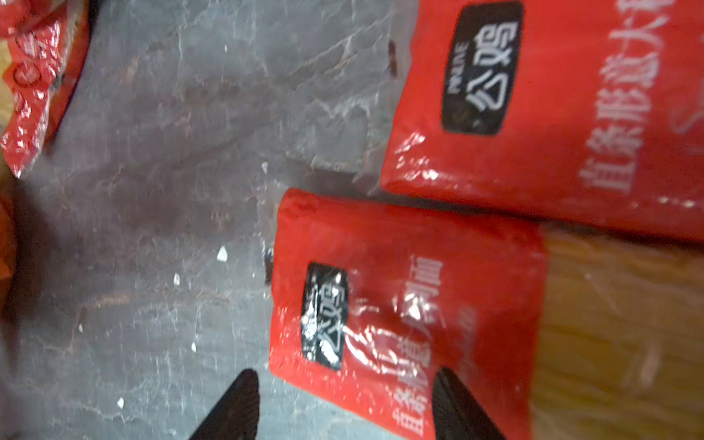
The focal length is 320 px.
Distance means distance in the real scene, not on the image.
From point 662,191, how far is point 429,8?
90 millimetres

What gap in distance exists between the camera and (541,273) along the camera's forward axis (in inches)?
3.99

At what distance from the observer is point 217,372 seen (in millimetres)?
202

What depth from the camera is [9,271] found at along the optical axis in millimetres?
276

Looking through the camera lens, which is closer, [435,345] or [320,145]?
[435,345]

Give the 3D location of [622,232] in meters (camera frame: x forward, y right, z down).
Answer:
(0.099, 0.080, 0.003)

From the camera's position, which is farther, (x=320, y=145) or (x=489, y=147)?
(x=320, y=145)

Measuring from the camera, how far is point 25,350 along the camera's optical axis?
0.33m

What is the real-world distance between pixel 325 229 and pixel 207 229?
0.359ft

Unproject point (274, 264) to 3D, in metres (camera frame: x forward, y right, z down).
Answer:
(0.148, -0.035, 0.019)

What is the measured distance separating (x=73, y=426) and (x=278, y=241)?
0.983 ft

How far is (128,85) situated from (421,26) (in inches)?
9.63

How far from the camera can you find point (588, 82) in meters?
0.09

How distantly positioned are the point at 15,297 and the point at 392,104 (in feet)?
1.49

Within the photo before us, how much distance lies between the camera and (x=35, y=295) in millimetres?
323

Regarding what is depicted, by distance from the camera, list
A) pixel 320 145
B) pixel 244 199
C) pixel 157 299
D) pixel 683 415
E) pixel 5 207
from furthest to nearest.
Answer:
pixel 5 207
pixel 157 299
pixel 244 199
pixel 320 145
pixel 683 415

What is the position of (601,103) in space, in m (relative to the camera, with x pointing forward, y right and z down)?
(0.093, 0.070, -0.031)

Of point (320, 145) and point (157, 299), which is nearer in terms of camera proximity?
point (320, 145)

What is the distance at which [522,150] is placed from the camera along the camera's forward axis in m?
0.10

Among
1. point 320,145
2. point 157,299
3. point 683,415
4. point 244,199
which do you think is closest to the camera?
point 683,415

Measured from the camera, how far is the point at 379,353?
0.12 meters

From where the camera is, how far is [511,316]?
4.09 inches

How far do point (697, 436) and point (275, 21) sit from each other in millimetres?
224
